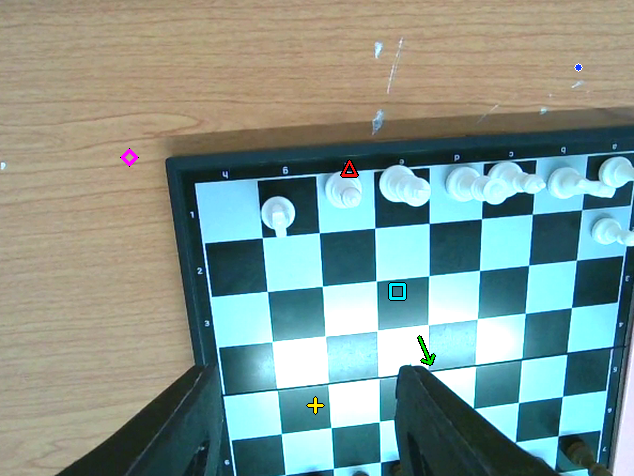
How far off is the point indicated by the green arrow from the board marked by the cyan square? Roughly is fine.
54 millimetres.
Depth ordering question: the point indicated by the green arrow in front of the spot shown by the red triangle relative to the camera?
No.
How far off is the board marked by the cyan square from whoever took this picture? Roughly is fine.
246 millimetres.
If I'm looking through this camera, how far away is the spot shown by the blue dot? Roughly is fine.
245 millimetres.
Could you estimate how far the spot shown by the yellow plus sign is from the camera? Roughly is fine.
259 millimetres.
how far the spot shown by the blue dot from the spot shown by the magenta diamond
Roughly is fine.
262 millimetres.
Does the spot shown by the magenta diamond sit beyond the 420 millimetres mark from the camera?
No.
